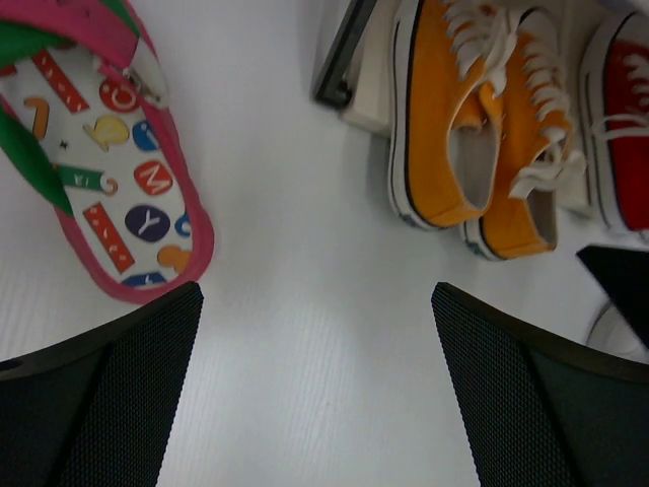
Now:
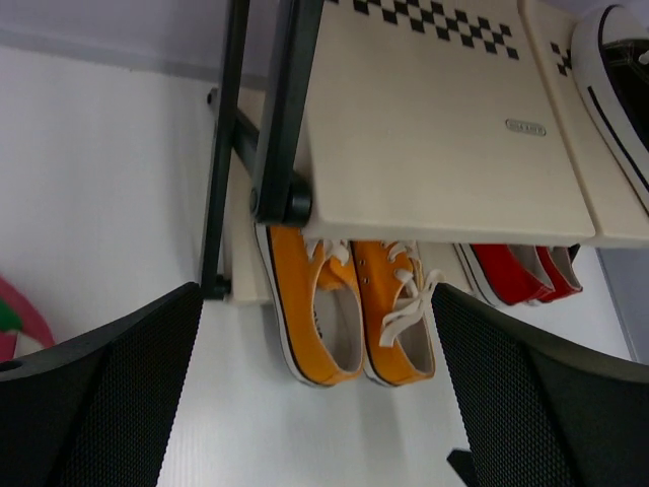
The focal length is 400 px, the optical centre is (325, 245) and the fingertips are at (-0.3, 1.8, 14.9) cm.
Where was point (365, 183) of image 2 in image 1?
out of view
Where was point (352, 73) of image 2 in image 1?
out of view
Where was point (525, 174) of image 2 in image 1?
out of view
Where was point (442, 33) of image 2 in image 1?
out of view
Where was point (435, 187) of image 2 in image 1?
out of view
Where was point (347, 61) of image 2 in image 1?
out of view
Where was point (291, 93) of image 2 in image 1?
out of view
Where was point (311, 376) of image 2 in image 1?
[420, 209]
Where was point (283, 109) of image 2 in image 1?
out of view
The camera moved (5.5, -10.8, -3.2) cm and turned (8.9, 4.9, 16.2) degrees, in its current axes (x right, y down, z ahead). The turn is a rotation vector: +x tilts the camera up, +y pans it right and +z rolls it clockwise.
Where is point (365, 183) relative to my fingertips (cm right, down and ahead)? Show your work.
In image 1: out of view, so can't triangulate
Estimated depth ≈ 21.6 cm
Right of the camera = (x - centre x) * depth / focal length = (365 - 325) * 21.6 / 400 = 2.2 cm
Down from the camera = (y - centre y) * depth / focal length = (183 - 245) * 21.6 / 400 = -3.3 cm
Offset = (right, down, depth) - fingertips = (2.2, -3.3, 21.6) - (-0.3, 1.8, 14.9) = (2.5, -5.1, 6.7) cm
Between the fingers? no
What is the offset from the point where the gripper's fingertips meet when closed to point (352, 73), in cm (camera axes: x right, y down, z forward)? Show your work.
In image 1: out of view, so can't triangulate
Estimated depth ≈ 23.8 cm
Right of the camera = (x - centre x) * depth / focal length = (352 - 325) * 23.8 / 400 = 1.6 cm
Down from the camera = (y - centre y) * depth / focal length = (73 - 245) * 23.8 / 400 = -10.2 cm
Offset = (right, down, depth) - fingertips = (1.6, -10.2, 23.8) - (-0.3, 1.8, 14.9) = (1.9, -12.0, 8.9) cm
Between the fingers? no
